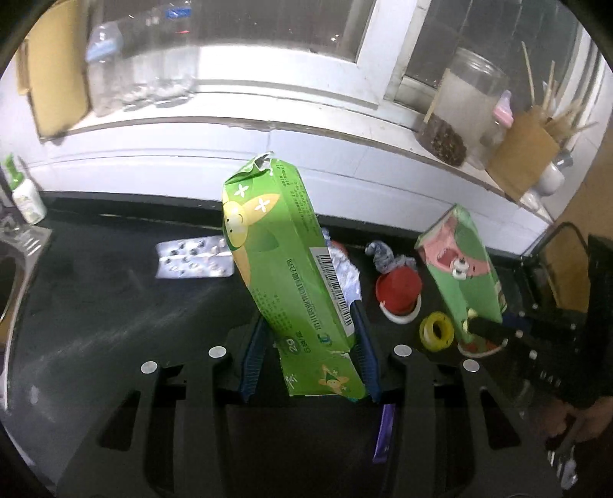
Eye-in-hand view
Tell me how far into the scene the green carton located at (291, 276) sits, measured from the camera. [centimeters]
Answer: About 9.8 cm
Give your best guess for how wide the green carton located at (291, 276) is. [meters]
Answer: About 0.040 m
